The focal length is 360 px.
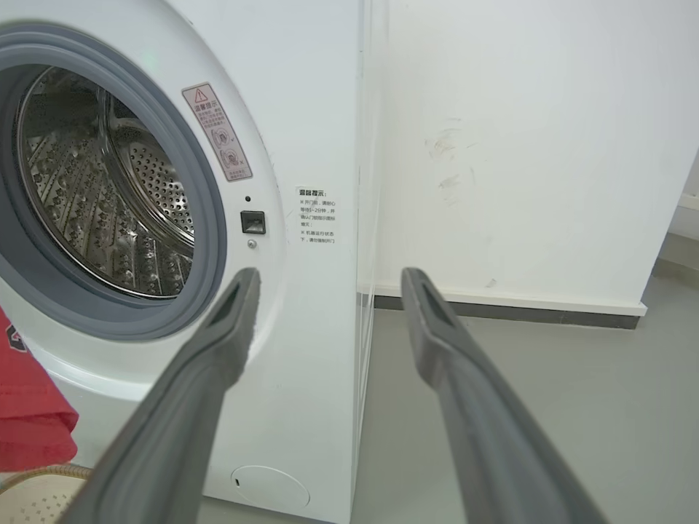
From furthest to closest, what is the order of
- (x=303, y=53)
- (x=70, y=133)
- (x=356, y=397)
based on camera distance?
(x=70, y=133) → (x=356, y=397) → (x=303, y=53)

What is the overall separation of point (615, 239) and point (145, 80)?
98.8 cm

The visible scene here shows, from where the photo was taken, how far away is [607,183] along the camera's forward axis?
2.687ft

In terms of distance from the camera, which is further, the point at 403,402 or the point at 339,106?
the point at 403,402

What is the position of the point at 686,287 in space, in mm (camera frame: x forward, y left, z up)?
(1140, -1039, -80)

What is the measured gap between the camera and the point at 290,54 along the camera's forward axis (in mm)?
245

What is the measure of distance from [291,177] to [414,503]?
1.807 feet

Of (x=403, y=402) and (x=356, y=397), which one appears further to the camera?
(x=403, y=402)

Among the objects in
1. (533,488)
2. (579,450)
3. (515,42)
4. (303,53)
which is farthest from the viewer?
(515,42)

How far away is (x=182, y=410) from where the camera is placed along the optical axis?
0.209ft

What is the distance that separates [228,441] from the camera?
0.458 meters

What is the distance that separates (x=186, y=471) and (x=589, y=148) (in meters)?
0.955

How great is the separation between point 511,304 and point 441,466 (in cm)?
49.3

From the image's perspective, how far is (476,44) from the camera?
0.738m

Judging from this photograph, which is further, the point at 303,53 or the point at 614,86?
the point at 614,86

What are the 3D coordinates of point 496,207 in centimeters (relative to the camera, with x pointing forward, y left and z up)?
(87.9, -34.8, 13.0)

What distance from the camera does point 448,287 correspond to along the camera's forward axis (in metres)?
0.984

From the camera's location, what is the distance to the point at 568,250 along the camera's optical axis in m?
0.896

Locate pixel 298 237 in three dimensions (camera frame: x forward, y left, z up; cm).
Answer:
(30.8, 4.4, 2.1)

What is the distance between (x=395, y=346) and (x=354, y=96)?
74.0 cm

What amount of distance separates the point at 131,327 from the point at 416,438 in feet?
1.735

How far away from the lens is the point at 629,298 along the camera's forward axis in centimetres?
92.4

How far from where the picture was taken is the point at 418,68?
2.531 feet
